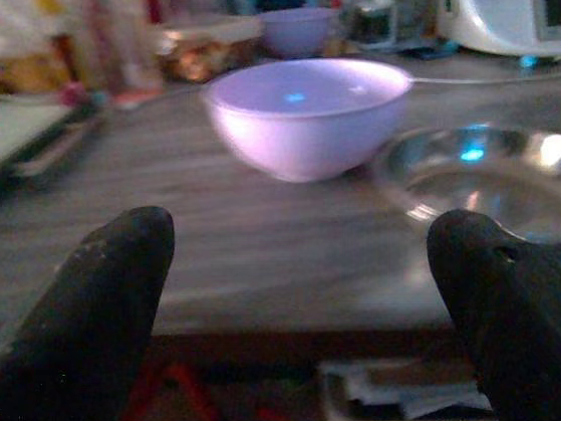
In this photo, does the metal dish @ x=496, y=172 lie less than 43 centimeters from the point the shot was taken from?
yep

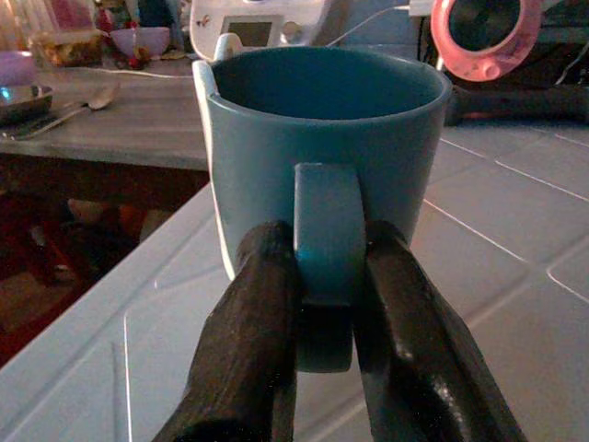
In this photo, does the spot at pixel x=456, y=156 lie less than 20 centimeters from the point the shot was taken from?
nope

